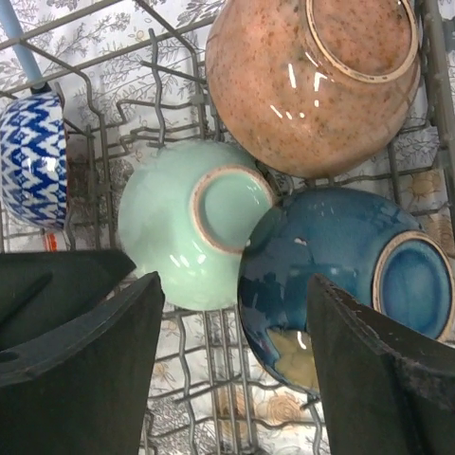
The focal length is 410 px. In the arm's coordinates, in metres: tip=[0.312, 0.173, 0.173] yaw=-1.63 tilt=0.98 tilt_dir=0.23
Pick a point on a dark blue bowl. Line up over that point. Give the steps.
Dark blue bowl: pixel (332, 265)
Where the gripper would land: (279, 274)
Offset right in the image: about 0.026 m
Offset up in the image: about 0.004 m
Image right, in the arm's axes = (cos(yaw), sin(yaw)) = (cos(-1.63), sin(-1.63)) = (-0.059, -0.998)
Image up, in the arm's axes = (-sin(yaw), cos(yaw)) = (0.998, -0.059)
Move = offset right * image right + offset up * image up = 0.026 * (-0.059, -0.998) + 0.004 * (0.998, -0.059) = (0.002, -0.026) m
Goal = tip + move = (0.312, 0.173) + (0.002, -0.026) = (0.314, 0.147) m
Distance to move = sqrt(0.002^2 + (-0.026)^2) = 0.026 m
Lined up before moving (within 0.02 m)? 0.026 >= 0.02, so no
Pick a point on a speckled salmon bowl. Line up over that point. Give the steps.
Speckled salmon bowl: pixel (303, 85)
Where the gripper would land: (279, 274)
Offset right in the image: about 0.014 m
Offset up in the image: about 0.091 m
Image right, in the arm's axes = (cos(yaw), sin(yaw)) = (cos(-1.63), sin(-1.63)) = (-0.059, -0.998)
Image up, in the arm's axes = (-sin(yaw), cos(yaw)) = (0.998, -0.059)
Move = offset right * image right + offset up * image up = 0.014 * (-0.059, -0.998) + 0.091 * (0.998, -0.059) = (0.090, -0.019) m
Goal = tip + move = (0.312, 0.173) + (0.090, -0.019) = (0.402, 0.154) m
Distance to move = sqrt(0.090^2 + (-0.019)^2) = 0.092 m
Lined up before moving (within 0.02 m)? 0.092 >= 0.02, so no
